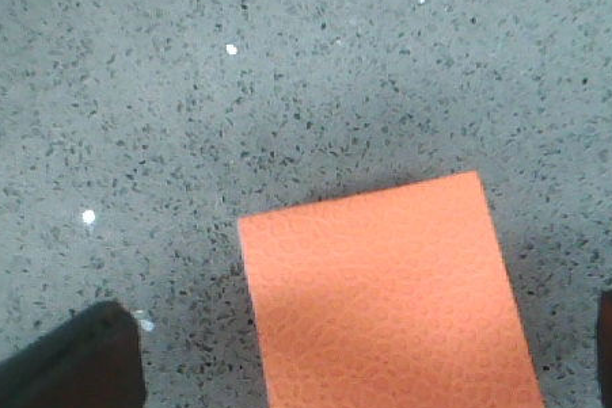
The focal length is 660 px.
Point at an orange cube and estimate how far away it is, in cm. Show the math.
Pixel: (395, 353)
Opposite edges: (262, 352), (509, 287)
Apparent size = sqrt((509 - 262)**2 + (352 - 287)**2) = 255 px
True size ~ 5.8 cm
Distance from the camera = focal length * true size / apparent size = 660 * 5.8 / 255 = 15.0 cm
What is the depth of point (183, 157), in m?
0.222
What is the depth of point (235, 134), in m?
0.225
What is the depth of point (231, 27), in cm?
23.6
